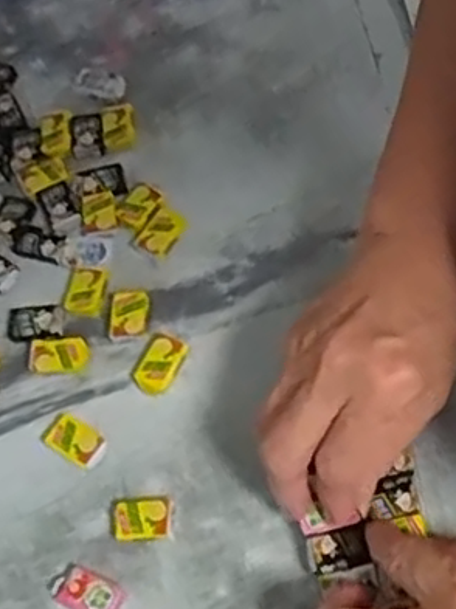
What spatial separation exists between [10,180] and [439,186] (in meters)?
0.25

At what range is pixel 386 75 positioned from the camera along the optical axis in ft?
1.63

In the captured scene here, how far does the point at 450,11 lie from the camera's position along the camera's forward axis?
1.225ft

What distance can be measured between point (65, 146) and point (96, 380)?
0.469ft

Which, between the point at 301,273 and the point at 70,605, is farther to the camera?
the point at 301,273

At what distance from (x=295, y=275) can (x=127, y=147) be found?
12.8cm

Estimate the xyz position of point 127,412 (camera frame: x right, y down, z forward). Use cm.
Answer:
(-4.8, 5.3, 44.3)

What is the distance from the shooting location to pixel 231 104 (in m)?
0.51

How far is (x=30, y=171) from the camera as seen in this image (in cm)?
50.5

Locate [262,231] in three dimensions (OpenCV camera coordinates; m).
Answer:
(0.019, -0.039, 0.471)

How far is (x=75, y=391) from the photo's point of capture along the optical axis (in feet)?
1.47

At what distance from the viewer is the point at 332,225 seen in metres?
0.46

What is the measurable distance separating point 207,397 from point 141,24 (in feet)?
0.82

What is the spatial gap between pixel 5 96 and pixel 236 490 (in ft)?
0.91

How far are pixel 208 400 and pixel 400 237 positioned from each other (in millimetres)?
133

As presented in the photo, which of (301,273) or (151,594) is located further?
(301,273)

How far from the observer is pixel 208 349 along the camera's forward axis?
0.45 meters

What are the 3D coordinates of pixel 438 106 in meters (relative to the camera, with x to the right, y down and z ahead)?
(0.092, -0.087, 0.374)

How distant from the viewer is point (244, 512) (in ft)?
1.35

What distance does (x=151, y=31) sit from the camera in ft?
1.79
